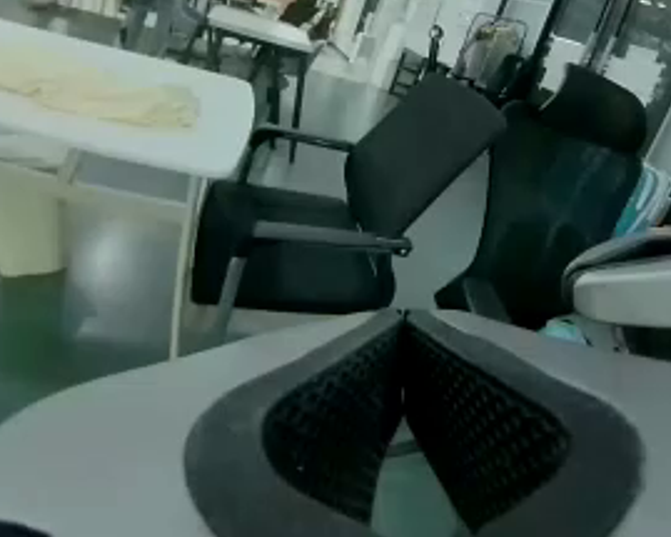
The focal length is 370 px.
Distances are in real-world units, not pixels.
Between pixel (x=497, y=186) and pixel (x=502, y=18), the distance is 3.89 m.
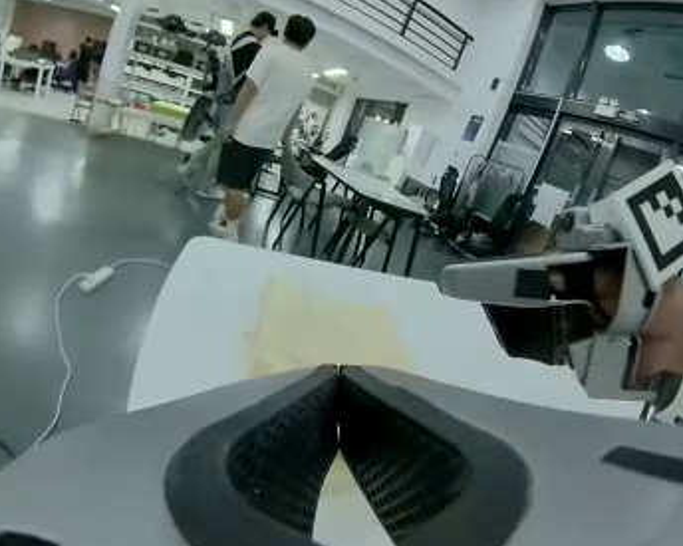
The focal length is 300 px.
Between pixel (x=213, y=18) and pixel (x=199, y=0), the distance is 0.77 m.
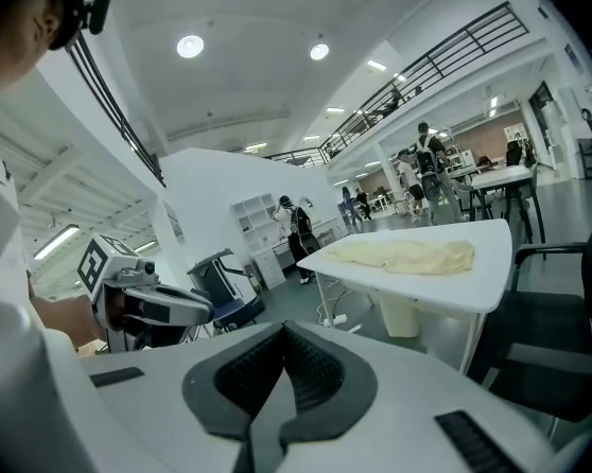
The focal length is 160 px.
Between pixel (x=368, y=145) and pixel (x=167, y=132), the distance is 7.32 m.
